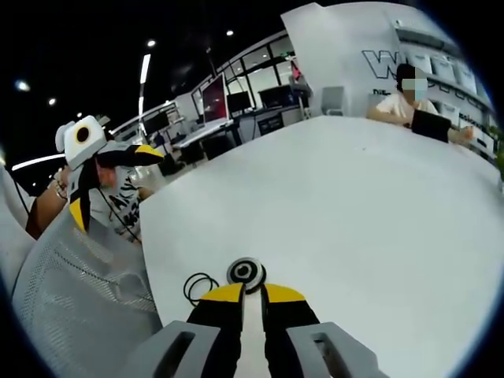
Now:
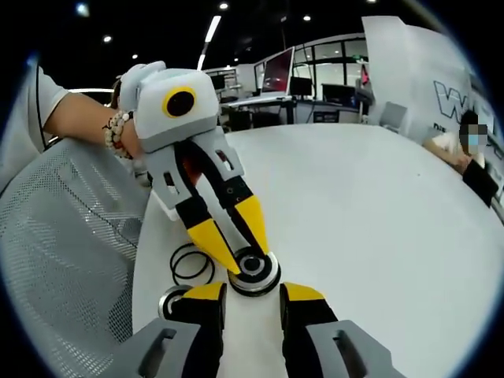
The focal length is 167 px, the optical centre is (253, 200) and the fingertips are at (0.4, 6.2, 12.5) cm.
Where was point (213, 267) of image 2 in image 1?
[217, 284]
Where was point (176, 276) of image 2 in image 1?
[193, 301]
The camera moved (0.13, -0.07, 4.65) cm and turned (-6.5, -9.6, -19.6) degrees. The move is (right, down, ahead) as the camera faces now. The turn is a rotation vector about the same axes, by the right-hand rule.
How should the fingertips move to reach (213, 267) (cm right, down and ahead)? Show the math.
Match in image 1: (217, 284)
Lens distortion: too large to triangulate
Depth by eye ≈ 14.6 cm
Right of the camera ≈ -3.9 cm
Down from the camera ≈ 6.3 cm
From the fingertips = (right, down, depth) - fingertips = (-3.9, 6.3, 14.6) - (0.4, 6.2, 12.5) = (-4.3, 0.1, 2.1) cm
Between the fingers? no
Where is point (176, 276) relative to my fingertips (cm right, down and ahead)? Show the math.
Match in image 1: (193, 301)
Lens distortion: too large to triangulate
Depth by eye ≈ 13.8 cm
Right of the camera ≈ -7.5 cm
Down from the camera ≈ 7.4 cm
From the fingertips = (right, down, depth) - fingertips = (-7.5, 7.4, 13.8) - (0.4, 6.2, 12.5) = (-7.9, 1.2, 1.3) cm
Between the fingers? no
